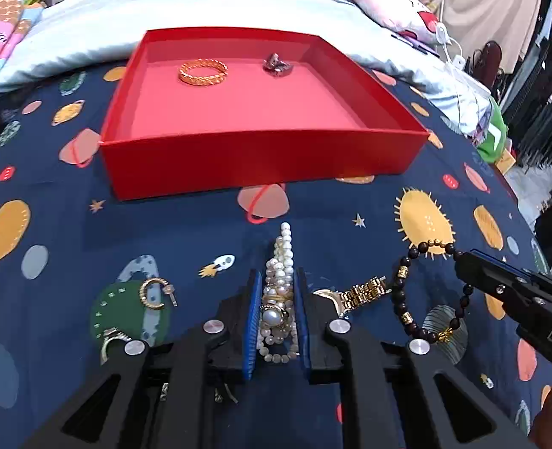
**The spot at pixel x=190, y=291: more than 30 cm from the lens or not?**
no

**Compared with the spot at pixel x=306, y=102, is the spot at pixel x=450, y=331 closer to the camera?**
yes

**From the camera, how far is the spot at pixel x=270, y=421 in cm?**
10.4

